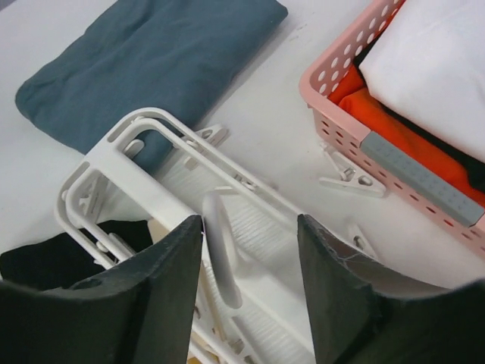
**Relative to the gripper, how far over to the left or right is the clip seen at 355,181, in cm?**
I'd say 9.0 centimeters to the right.

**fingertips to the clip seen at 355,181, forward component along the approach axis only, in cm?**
Still 9.7 centimeters.

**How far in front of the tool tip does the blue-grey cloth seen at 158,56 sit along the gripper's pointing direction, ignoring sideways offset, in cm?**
Approx. 22.8 centimeters.

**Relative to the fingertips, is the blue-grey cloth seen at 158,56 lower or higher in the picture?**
In the picture, the blue-grey cloth seen at 158,56 appears higher than the fingertips.

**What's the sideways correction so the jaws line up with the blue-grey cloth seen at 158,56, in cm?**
Probably 9.3 centimeters to the left.

